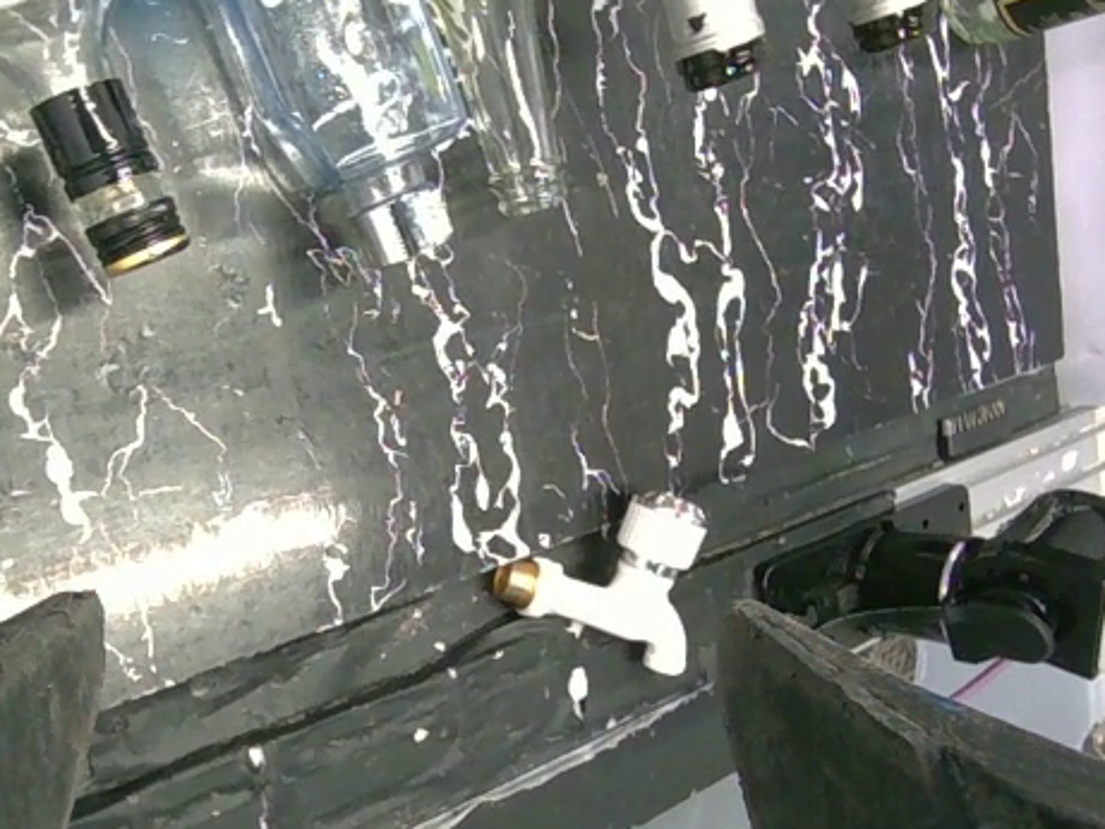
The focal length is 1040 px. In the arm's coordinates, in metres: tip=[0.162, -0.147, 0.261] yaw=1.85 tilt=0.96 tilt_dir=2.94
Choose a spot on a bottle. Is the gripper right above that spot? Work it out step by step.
Bottle: at (353, 97)
Where the gripper would land: (15, 504)
Error right in the picture ≈ 0.093 m
Error up in the picture ≈ 0.135 m
Picture right, in the arm's axes = (cos(yaw), sin(yaw)) = (cos(1.85), sin(1.85)) = (-0.276, 0.961)
Picture up, in the arm's axes = (-sin(yaw), cos(yaw)) = (-0.961, -0.276)
Move = error right · picture right + error up · picture up = 0.093 · (-0.276, 0.961) + 0.135 · (-0.961, -0.276) = (-0.155, 0.052) m
Target = tip + move = (0.162, -0.147) + (-0.155, 0.052) = (0.007, -0.095) m
Length of the move = √((-0.155)² + 0.052²) = 0.163 m
Lined up (within 0.02 m)? 0.163 ≥ 0.02, so no
